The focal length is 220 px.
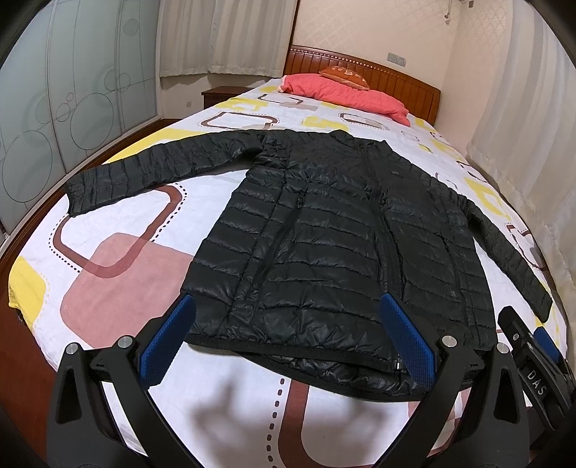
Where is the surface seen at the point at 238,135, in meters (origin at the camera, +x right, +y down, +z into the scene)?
(-0.109, -0.216, 0.447)

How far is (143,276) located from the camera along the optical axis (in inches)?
9.32

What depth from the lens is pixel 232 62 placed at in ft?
4.957

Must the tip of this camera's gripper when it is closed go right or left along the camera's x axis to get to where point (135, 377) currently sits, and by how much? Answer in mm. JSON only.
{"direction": "left", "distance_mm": 47}

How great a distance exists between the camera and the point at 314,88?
1236mm

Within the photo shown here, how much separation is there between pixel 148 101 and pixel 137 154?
2.169 metres

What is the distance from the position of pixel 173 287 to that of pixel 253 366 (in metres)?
0.131

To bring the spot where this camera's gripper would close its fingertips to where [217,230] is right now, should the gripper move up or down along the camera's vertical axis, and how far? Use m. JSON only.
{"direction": "up", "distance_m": 0.040}

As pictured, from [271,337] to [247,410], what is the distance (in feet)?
0.261

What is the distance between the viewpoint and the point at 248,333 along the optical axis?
19.0 centimetres

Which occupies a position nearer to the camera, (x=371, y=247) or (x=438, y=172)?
(x=371, y=247)

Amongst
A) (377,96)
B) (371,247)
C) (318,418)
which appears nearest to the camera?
(318,418)

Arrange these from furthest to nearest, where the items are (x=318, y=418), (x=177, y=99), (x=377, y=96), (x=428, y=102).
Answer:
(x=177, y=99) > (x=428, y=102) > (x=377, y=96) > (x=318, y=418)

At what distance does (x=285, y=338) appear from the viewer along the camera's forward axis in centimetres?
18.8

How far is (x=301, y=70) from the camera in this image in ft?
5.053

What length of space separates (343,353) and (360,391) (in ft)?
0.167

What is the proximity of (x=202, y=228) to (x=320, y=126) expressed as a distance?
0.636 m

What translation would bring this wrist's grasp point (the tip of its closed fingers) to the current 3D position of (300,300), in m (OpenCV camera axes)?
(0.013, 0.030, 0.082)

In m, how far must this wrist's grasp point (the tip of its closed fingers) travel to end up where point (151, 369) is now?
0.089

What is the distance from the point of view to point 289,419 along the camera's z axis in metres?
0.155

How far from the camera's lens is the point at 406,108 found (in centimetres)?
151.6

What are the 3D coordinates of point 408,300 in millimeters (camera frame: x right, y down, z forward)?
(149, 82, 237)

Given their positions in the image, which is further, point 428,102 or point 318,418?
point 428,102

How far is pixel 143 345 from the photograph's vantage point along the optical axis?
2.43 inches

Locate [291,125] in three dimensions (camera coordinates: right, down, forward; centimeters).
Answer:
(1.1, -37.9, 71.1)

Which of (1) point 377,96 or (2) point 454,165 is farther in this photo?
(1) point 377,96

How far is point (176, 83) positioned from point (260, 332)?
262.4cm
